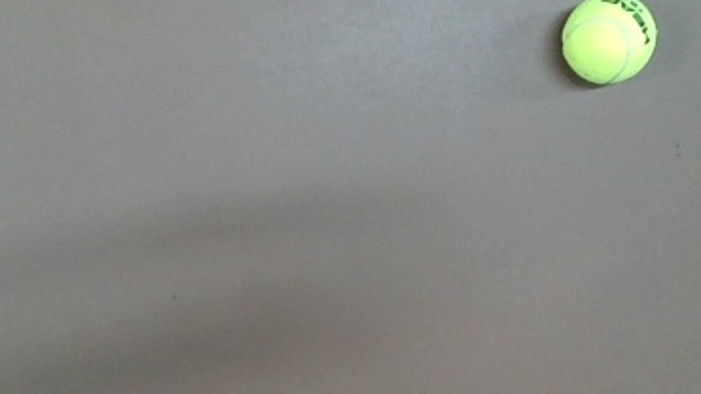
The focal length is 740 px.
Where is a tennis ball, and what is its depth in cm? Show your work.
Pixel: (611, 33)
Edges: (568, 17), (649, 58)
Apparent span = √((649 - 568)² + (58 - 17)²) = 91 px
Actual span ≈ 6.6 cm
Distance from the camera = focal length × actual span / apparent span = 740 × 6.6 / 91 = 53.7 cm
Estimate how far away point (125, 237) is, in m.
0.611
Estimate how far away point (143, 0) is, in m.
0.580
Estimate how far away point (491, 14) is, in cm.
58.0
